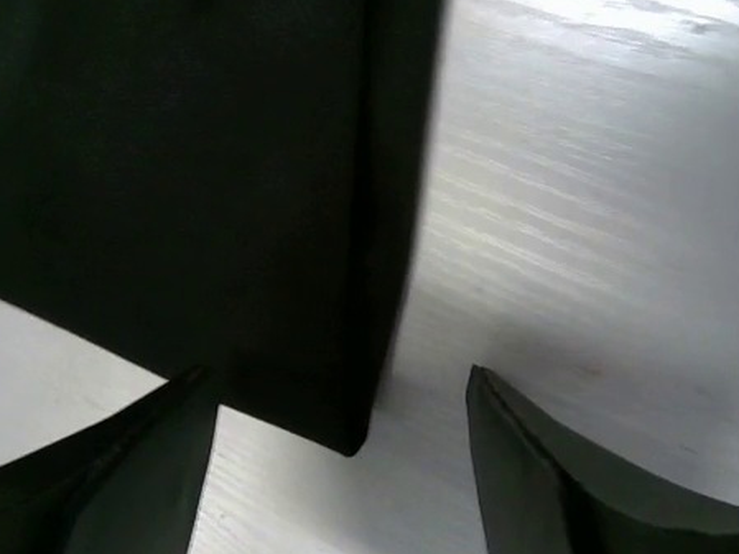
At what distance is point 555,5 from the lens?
121 millimetres

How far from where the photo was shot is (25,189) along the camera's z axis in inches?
7.90

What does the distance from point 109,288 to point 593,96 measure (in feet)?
0.48

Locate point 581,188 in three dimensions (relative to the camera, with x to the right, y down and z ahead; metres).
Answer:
(0.041, -0.017, 0.127)

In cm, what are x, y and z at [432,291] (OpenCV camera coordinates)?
(1.4, 0.4, 14.8)

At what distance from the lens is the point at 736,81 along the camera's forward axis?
0.362 ft

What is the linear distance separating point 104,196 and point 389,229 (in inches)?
3.53

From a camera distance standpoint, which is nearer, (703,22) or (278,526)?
(703,22)

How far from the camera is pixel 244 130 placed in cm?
15.5

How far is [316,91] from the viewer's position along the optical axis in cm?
14.3

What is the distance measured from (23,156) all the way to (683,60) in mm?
181

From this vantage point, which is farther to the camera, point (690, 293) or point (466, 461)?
point (466, 461)

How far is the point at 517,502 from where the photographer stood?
3.83 inches

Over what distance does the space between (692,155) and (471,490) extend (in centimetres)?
9.1

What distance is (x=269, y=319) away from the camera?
16.8 cm

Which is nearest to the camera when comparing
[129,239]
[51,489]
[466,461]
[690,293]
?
[51,489]

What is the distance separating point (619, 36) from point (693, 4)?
0.01m

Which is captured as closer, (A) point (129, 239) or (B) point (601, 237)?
(B) point (601, 237)

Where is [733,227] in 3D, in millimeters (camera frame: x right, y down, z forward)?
(66, -9, 116)

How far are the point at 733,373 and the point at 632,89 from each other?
0.06 meters

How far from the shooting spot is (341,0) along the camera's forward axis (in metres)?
0.13

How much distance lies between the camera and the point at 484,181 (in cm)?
13.6

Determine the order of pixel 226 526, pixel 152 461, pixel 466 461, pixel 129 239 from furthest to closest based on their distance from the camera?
pixel 226 526 → pixel 129 239 → pixel 466 461 → pixel 152 461
